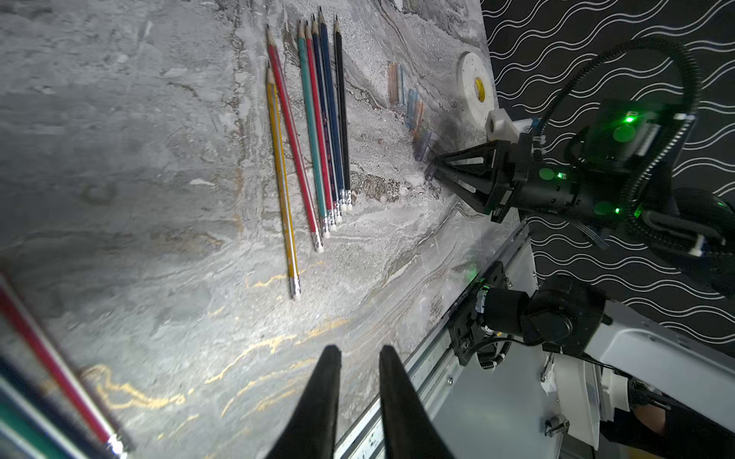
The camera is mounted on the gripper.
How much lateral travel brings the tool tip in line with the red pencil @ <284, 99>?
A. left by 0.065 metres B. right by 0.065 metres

A

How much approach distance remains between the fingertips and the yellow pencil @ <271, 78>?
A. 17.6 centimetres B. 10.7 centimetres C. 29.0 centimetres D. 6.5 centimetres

A

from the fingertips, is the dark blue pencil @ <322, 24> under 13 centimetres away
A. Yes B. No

B

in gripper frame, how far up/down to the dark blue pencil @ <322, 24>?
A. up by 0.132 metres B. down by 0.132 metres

A

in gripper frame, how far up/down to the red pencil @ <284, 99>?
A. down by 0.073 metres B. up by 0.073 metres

B

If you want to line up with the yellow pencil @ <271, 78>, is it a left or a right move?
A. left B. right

A

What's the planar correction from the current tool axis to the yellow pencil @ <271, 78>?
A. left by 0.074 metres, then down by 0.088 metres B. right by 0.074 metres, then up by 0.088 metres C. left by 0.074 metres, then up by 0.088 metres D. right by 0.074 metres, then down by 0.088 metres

C

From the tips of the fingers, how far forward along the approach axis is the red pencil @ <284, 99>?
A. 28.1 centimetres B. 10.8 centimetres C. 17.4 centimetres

C

